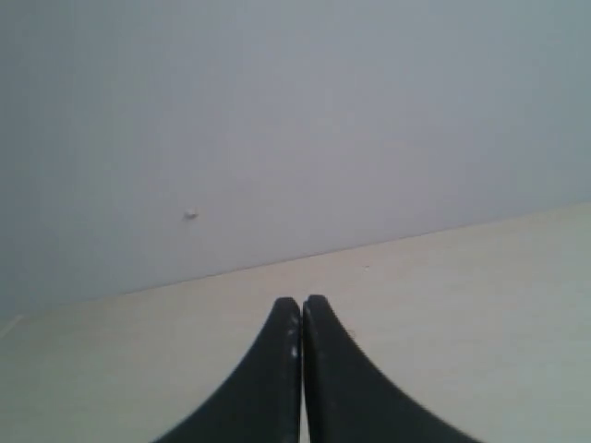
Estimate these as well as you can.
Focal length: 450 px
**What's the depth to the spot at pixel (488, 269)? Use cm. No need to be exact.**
~56 centimeters.

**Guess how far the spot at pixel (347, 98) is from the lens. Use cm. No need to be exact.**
~61 centimeters.

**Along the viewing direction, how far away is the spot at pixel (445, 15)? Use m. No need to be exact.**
~0.54 meters.

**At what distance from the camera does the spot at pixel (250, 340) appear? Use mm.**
~592 millimeters.

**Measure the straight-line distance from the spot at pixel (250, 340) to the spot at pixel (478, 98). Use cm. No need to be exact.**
~43 centimeters.

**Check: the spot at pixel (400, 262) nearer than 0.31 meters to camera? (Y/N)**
N.

